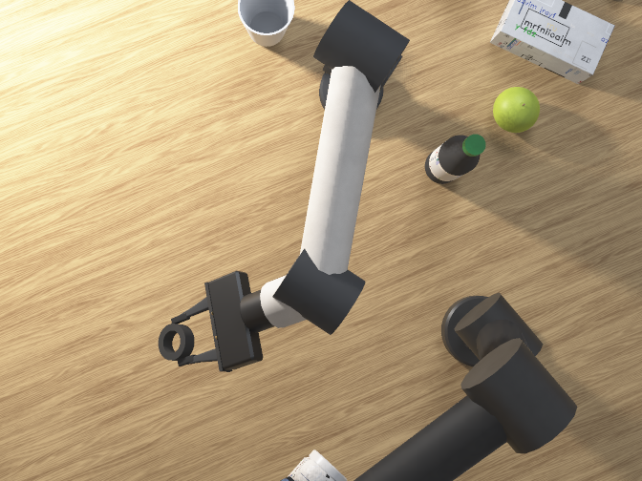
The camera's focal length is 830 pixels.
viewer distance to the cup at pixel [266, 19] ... 140cm.
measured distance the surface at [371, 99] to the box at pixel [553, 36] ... 52cm.
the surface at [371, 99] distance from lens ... 99cm.
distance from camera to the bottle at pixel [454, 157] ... 124cm.
